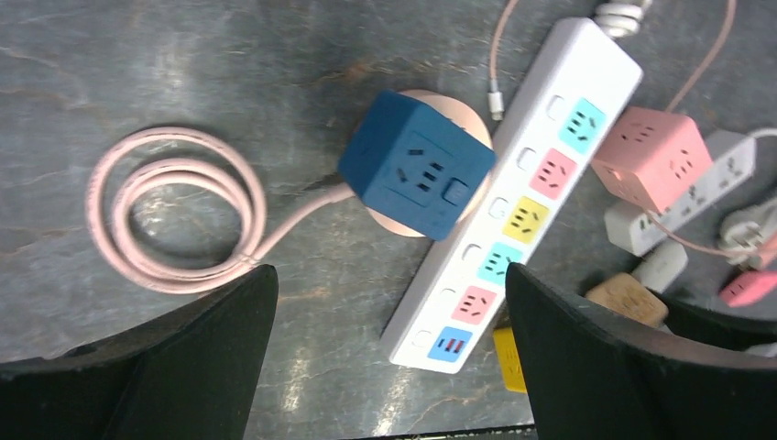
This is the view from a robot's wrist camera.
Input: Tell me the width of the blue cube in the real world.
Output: 2.9 in
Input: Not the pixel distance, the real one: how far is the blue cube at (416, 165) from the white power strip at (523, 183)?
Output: 5.3 in
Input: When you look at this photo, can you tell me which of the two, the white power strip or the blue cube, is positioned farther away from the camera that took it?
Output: the white power strip
